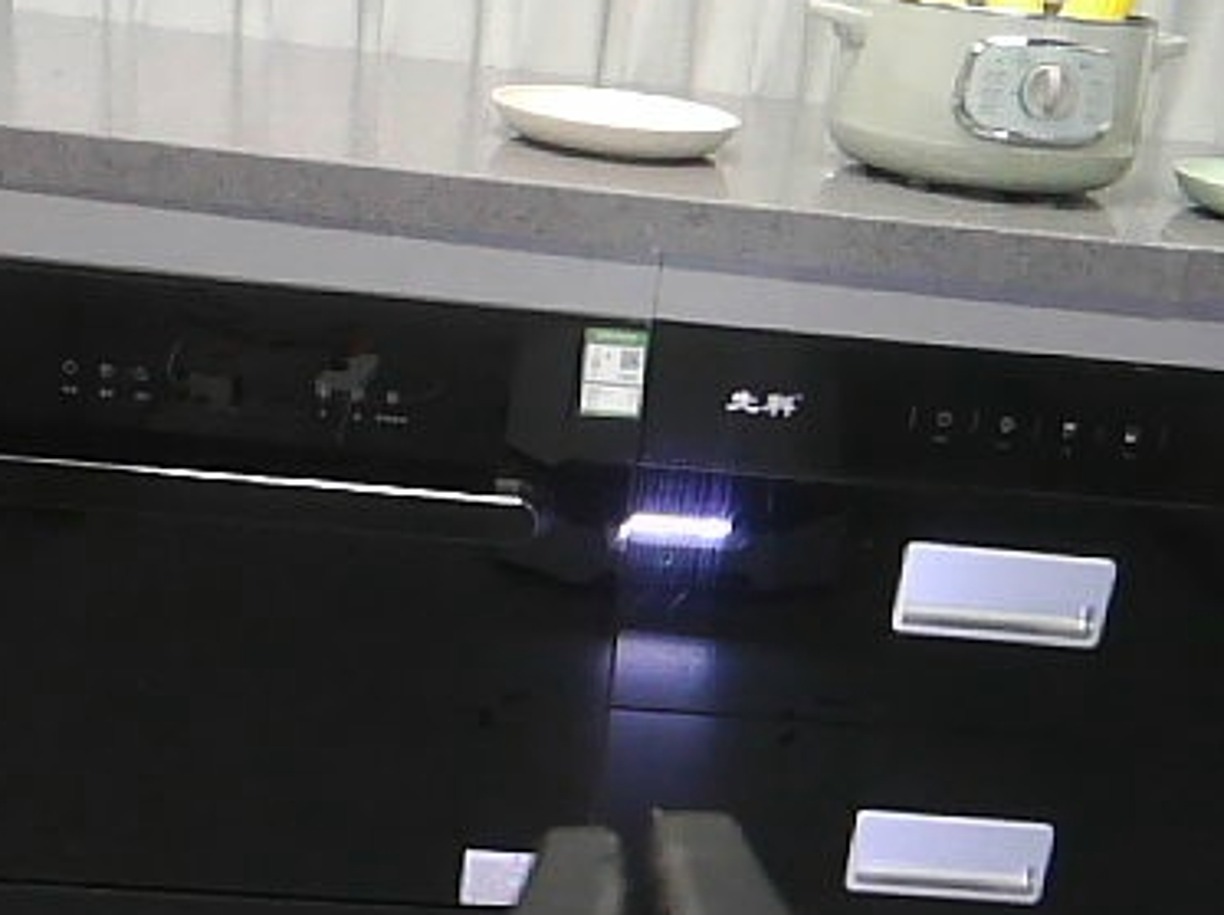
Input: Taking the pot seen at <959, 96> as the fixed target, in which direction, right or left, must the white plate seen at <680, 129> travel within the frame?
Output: Right
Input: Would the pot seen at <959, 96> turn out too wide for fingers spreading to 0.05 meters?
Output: Yep
